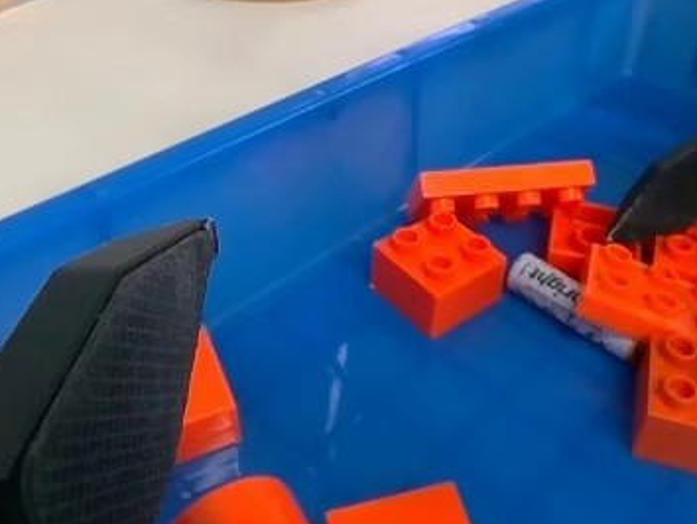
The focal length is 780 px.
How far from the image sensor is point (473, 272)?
0.240 metres

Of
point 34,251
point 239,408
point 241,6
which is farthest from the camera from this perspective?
point 241,6

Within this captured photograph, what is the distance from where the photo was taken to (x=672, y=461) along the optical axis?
0.677 ft

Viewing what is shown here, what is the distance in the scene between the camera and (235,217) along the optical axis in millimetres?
233

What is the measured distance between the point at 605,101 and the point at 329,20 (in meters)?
0.162

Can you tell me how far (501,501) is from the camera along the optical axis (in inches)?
7.98

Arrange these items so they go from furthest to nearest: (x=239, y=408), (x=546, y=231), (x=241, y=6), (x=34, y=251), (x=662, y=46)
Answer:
(x=241, y=6)
(x=662, y=46)
(x=546, y=231)
(x=239, y=408)
(x=34, y=251)

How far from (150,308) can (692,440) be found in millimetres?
164

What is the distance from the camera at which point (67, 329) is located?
0.236 ft

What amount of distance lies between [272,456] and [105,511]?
0.481 feet

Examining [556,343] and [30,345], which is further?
[556,343]

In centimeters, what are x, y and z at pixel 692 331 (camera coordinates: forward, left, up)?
(21.9, -10.0, -2.1)

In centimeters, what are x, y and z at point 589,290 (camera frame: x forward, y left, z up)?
(22.5, -7.2, -0.9)

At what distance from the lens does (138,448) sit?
79 millimetres

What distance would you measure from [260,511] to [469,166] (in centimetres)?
17.6

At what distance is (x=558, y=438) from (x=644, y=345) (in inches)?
1.49

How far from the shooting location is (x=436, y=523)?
182mm

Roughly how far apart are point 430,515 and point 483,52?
17.0 cm

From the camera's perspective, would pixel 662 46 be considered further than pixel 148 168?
Yes

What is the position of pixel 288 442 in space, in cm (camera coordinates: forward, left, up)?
(21.8, 1.6, -4.9)

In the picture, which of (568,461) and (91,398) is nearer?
(91,398)

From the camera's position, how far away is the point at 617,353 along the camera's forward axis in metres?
0.231

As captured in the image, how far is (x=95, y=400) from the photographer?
7.0 cm
